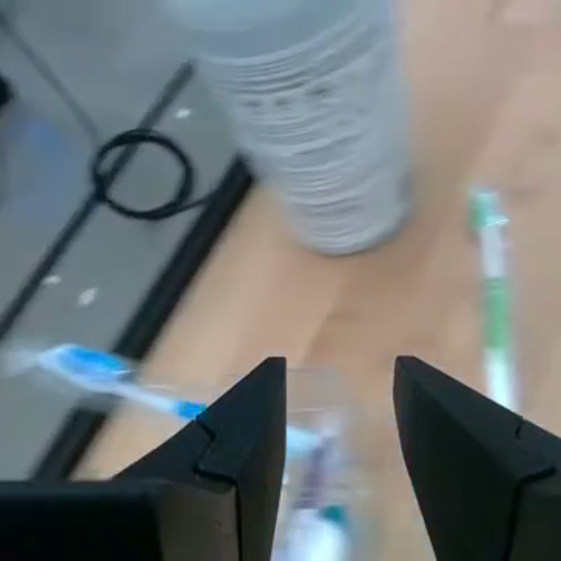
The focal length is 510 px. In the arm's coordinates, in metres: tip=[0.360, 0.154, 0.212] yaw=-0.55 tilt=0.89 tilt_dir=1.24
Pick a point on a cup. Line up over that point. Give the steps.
Cup: at (310, 468)
Where the gripper would land: (408, 495)
Offset right in the image: about -0.058 m
Offset up in the image: about 0.017 m
Image right, in the arm's axes = (cos(yaw), sin(yaw)) = (cos(-0.55), sin(-0.55)) = (0.853, -0.523)
Image up, in the arm's axes = (-sin(yaw), cos(yaw)) = (0.523, 0.853)
Move = offset right * image right + offset up * image up = -0.058 * (0.853, -0.523) + 0.017 * (0.523, 0.853) = (-0.041, 0.045) m
New position = tip + move = (0.360, 0.154) + (-0.041, 0.045) = (0.319, 0.199) m
Distance to move = sqrt((-0.041)^2 + 0.045^2) = 0.061 m
Already lined up (within 0.02 m)? 0.061 >= 0.02, so no
